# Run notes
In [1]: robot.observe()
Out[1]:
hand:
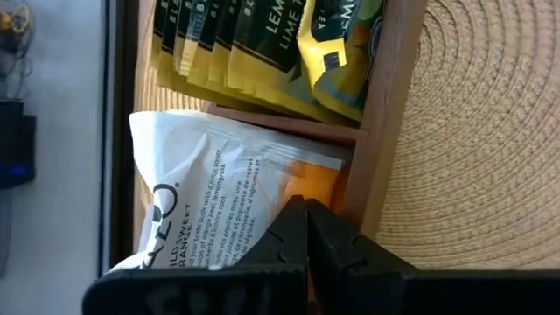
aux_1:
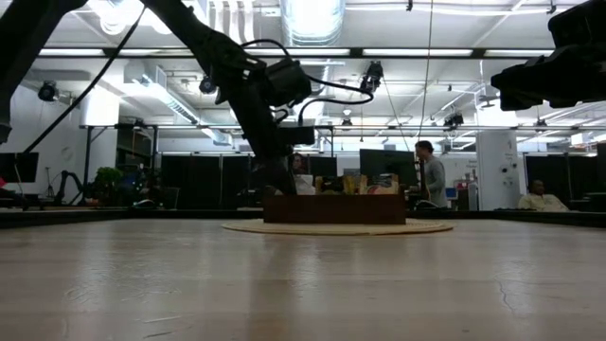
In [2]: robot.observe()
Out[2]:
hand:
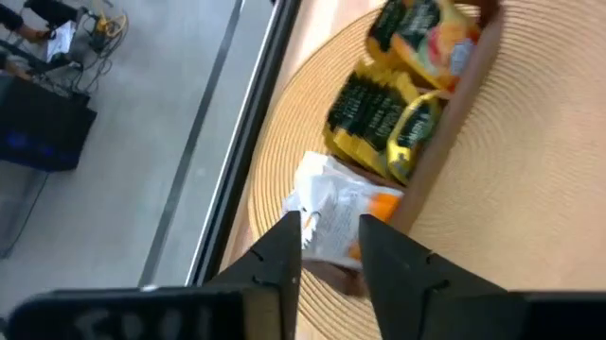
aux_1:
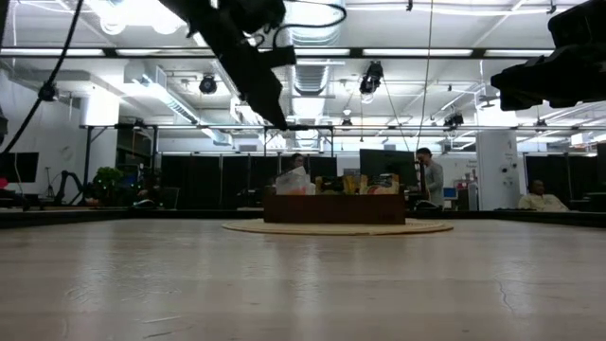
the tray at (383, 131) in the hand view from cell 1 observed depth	10.0 cm.
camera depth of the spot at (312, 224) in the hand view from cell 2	21.0 cm.
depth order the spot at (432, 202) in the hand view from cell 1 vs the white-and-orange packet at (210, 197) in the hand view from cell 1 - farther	The spot at (432, 202) in the hand view from cell 1.
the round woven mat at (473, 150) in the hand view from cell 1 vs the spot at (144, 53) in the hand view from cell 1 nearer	The round woven mat at (473, 150) in the hand view from cell 1.
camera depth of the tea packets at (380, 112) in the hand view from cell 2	21.7 cm.
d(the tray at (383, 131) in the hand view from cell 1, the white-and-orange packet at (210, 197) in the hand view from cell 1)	6.6 cm.
